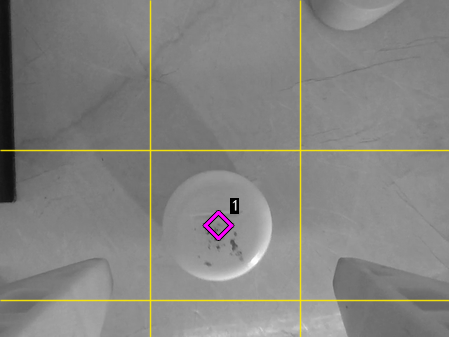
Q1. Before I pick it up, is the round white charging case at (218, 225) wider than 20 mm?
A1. Yes

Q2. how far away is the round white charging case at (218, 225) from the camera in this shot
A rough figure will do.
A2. 117 mm

